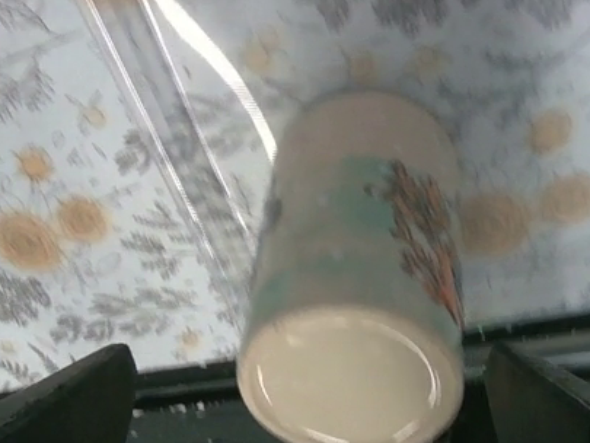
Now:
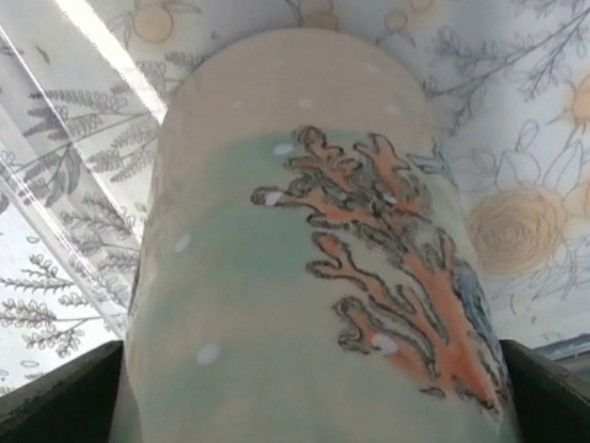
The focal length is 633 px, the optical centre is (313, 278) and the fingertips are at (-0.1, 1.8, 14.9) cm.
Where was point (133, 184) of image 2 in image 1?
[230, 160]
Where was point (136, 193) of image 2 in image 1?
[231, 166]
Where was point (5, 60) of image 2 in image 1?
[163, 72]
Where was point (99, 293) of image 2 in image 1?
[198, 233]
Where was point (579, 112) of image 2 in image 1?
[536, 143]
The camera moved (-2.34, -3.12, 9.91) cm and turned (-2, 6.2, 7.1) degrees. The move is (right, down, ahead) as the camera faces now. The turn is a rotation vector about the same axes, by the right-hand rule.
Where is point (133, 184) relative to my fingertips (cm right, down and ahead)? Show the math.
Same point in image 1: (230, 160)
Lens distortion: small
Corrected for the turn = (230, 160) rotated by (2, -6.2, -7.1) degrees = (142, 150)
Shift in y = 150 - 184 = -34 px
Pixels from centre = 150 - 278 = -128 px
Depth = (focal length * move down - pixels from centre * move ahead) / shift = (633 * (-3.12) - (-128) * 9.91) / (-34) = (-1974.96 - (-1268.48)) / (-34) = -706.48 / (-34) = 20.8 cm
Right of the camera = (x - centre x) * depth / focal length = (133 - 313) * 20.8 / 633 = -5.9 cm
Down from the camera = (y - centre y) * depth / focal length = (184 - 278) * 20.8 / 633 = -3.1 cm
Offset = (right, down, depth) - fingertips = (-5.9, -3.1, 20.8) - (-0.1, 1.8, 14.9) = (-5.8, -4.9, 5.9) cm
Between the fingers? no
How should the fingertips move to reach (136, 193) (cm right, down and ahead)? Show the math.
Same point in image 1: (231, 166)
Lens distortion: small
Corrected for the turn = (231, 166) rotated by (2, -6.2, -7.1) degrees = (144, 156)
Shift in y = 156 - 193 = -37 px
Pixels from centre = 156 - 278 = -122 px
Depth = (focal length * move down - pixels from centre * move ahead) / shift = (633 * (-3.12) - (-122) * 9.91) / (-37) = (-1974.96 - (-1209.02)) / (-37) = -765.94 / (-37) = 20.7 cm
Right of the camera = (x - centre x) * depth / focal length = (136 - 313) * 20.7 / 633 = -5.8 cm
Down from the camera = (y - centre y) * depth / focal length = (193 - 278) * 20.7 / 633 = -2.8 cm
Offset = (right, down, depth) - fingertips = (-5.8, -2.8, 20.7) - (-0.1, 1.8, 14.9) = (-5.7, -4.6, 5.8) cm
Between the fingers? no
